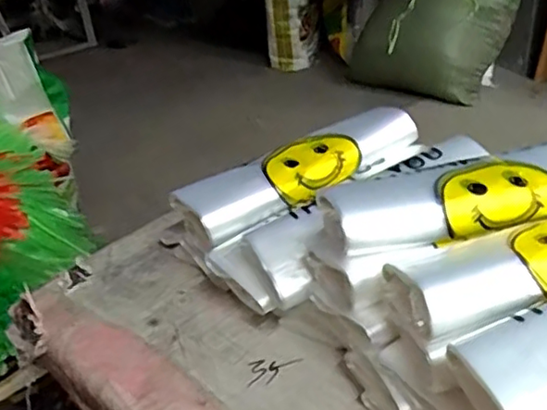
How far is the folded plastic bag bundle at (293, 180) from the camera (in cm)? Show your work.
Edges: (185, 224), (411, 117)
Real size: about 30.4 cm
Apparent size = sqrt((411 - 185)^2 + (224 - 117)^2) = 250 px
Focal length: about 610 px
Depth = focal length * real size / apparent size = 610 * 30.4 / 250 = 74.2 cm
